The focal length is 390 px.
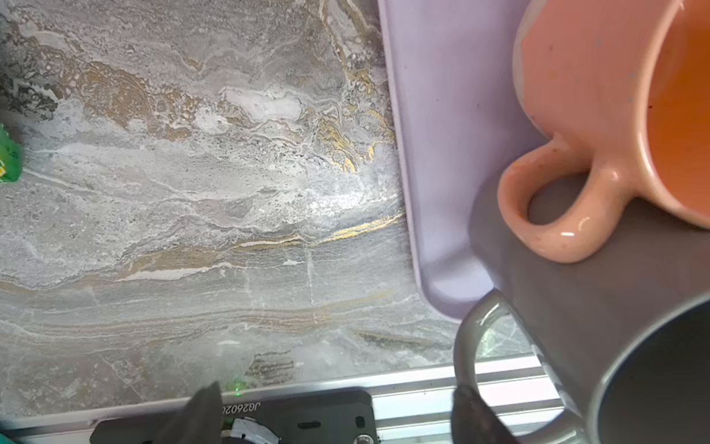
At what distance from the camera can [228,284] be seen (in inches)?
9.38

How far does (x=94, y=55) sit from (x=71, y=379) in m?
0.205

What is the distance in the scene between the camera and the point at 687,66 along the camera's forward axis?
0.178m

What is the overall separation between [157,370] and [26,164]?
145mm

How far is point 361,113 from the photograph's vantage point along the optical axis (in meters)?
0.198

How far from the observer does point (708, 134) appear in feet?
0.523

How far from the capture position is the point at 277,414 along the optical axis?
0.278 metres

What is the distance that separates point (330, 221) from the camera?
0.223 meters

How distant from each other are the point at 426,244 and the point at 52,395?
27.2 cm

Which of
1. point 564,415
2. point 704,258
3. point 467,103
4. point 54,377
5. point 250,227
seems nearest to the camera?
point 704,258

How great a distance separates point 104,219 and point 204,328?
0.087m

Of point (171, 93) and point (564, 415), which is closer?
point (564, 415)

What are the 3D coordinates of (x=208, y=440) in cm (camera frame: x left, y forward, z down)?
(3.3, 8.9, 4.5)

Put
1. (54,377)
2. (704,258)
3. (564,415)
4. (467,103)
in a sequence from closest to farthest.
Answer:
(704,258)
(564,415)
(467,103)
(54,377)

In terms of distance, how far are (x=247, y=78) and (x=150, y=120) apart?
55mm

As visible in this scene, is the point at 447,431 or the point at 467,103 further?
the point at 447,431

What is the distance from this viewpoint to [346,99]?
195 mm

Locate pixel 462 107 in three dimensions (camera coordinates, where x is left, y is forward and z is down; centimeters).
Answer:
(-5.4, 19.7, -5.5)

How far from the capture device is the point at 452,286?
0.794 feet

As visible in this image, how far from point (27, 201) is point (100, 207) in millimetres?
40

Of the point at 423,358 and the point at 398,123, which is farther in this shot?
the point at 423,358

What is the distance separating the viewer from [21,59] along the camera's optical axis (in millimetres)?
177

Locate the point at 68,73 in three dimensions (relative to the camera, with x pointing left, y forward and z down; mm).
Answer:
(142, 181, -70)
